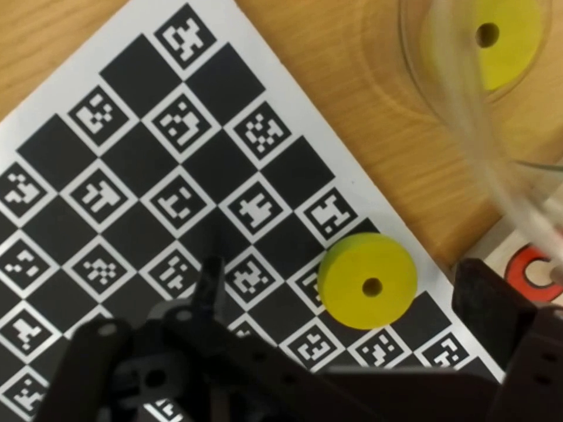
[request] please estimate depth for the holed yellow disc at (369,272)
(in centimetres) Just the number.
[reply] 15.6
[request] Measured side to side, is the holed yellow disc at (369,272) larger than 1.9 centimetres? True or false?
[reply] True.
